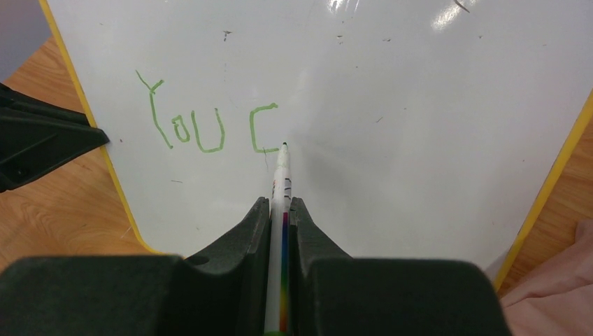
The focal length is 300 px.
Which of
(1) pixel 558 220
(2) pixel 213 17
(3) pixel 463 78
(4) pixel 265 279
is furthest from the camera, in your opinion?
(1) pixel 558 220

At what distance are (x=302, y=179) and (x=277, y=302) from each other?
139 millimetres

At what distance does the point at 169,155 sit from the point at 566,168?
414mm

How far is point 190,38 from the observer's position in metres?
0.202

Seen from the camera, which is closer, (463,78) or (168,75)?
(463,78)

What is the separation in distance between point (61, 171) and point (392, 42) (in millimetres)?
473

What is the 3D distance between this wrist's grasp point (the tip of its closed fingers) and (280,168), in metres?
0.032

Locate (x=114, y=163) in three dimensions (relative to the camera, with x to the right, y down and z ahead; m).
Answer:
(-0.166, -0.003, 0.276)

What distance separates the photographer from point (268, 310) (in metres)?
0.099

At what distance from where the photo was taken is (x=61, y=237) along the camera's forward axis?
0.384 metres

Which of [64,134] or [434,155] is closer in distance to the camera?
[434,155]

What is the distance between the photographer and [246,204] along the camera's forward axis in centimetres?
26.1

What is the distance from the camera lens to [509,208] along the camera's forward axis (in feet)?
0.677

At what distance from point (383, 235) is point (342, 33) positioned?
0.157 metres

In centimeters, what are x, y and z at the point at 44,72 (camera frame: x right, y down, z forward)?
(-43.2, -16.2, 51.5)

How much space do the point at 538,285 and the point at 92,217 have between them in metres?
0.462

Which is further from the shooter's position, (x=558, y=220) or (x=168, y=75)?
(x=558, y=220)

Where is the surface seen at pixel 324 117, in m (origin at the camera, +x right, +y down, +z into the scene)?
(0.021, -0.033, 0.204)

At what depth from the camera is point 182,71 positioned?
0.215m

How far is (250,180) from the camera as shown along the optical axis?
0.810 feet

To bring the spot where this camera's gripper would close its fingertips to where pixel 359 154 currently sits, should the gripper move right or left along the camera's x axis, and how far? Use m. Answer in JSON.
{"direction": "right", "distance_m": 0.052}

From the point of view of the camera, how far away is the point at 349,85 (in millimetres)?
189

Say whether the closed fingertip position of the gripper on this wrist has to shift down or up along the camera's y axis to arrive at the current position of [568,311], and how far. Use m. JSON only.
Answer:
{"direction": "down", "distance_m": 0.057}

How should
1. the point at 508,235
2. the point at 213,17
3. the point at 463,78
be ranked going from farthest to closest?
the point at 508,235 → the point at 213,17 → the point at 463,78

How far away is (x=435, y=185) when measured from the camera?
0.210 metres

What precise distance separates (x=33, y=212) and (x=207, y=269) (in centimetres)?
48.1

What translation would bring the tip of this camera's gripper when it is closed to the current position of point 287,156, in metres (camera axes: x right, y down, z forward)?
(0.002, -0.026, 0.044)
